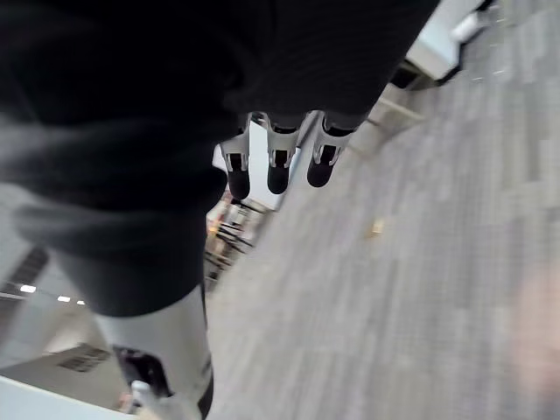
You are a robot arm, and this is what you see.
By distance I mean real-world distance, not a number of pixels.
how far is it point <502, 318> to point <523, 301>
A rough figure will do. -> ~65mm.
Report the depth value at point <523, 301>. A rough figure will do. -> ~628mm.
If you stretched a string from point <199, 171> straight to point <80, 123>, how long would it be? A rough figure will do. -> ~23mm.
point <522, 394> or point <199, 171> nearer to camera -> Point <199, 171>.
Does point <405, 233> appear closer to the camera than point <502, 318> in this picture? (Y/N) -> N.
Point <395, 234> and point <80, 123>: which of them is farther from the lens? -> Point <395, 234>.
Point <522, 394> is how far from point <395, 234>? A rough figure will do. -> ~708mm.
